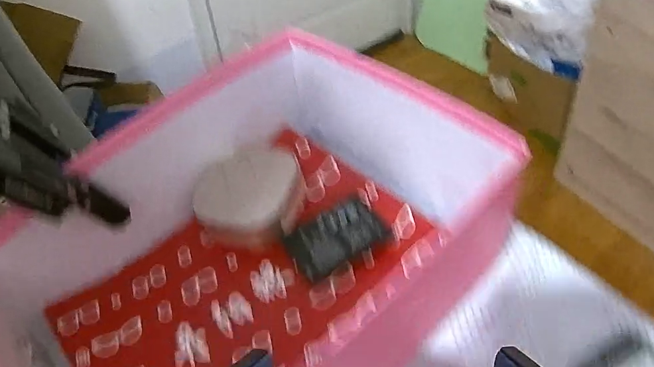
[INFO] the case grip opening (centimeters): 7.9
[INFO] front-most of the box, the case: box
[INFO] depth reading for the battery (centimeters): 32.9
